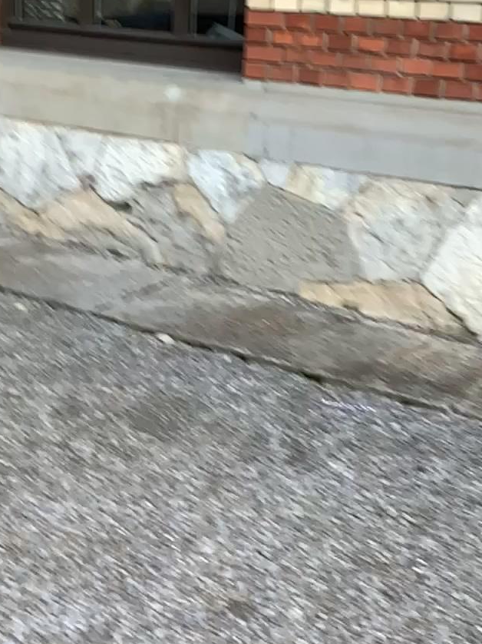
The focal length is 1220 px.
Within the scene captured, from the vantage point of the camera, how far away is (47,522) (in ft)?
10.5

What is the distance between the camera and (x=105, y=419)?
384 centimetres

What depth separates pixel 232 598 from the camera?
2.89 metres

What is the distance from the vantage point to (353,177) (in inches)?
189

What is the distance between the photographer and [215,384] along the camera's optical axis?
163 inches

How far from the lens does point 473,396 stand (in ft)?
13.5

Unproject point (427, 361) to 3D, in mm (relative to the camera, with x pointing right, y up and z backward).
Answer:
(655, -139, -4352)

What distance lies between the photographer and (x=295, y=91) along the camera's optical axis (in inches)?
194

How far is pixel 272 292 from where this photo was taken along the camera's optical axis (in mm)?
4956

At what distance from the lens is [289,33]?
4918mm
